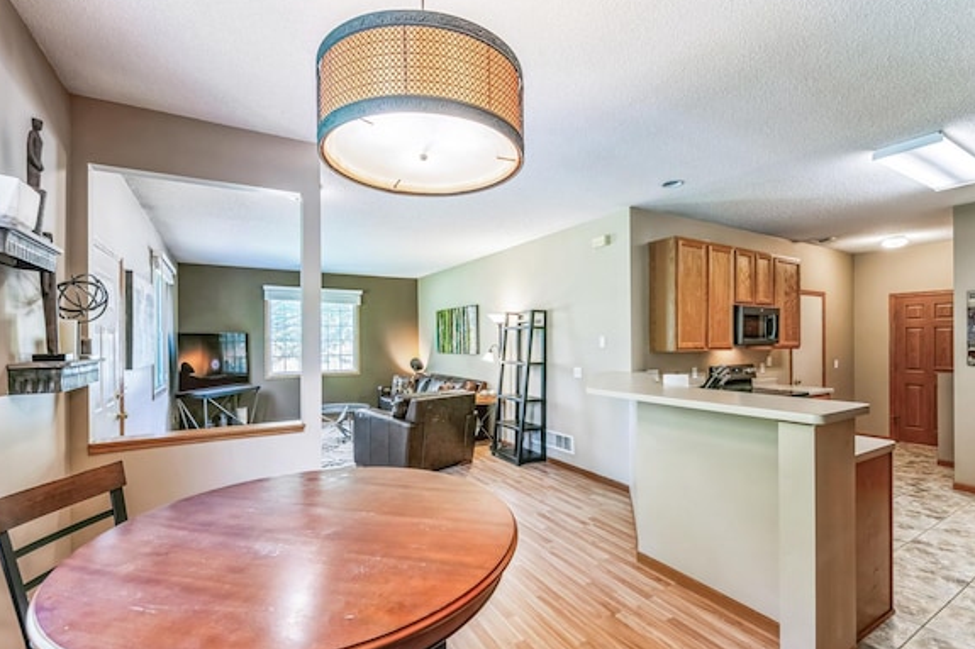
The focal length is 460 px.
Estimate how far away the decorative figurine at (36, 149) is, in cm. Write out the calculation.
Edges: (35, 117), (35, 188)
Real size ≈ 28.0 cm
Size in the image = 188 - 117 = 71 px
Distance from the camera = focal length × real size / size in the image = 460 × 28.0 / 71 = 181.4 cm
